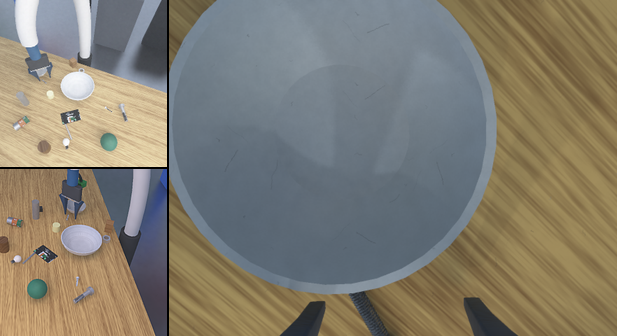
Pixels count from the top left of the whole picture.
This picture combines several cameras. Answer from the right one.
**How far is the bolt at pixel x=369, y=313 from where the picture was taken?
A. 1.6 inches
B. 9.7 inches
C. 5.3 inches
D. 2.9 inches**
C

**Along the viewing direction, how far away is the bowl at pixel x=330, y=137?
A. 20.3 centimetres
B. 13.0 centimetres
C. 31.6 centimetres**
B

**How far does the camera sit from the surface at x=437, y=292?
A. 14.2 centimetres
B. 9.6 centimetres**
A

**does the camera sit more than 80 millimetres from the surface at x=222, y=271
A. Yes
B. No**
A

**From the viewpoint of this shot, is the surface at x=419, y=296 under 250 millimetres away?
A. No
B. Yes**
B

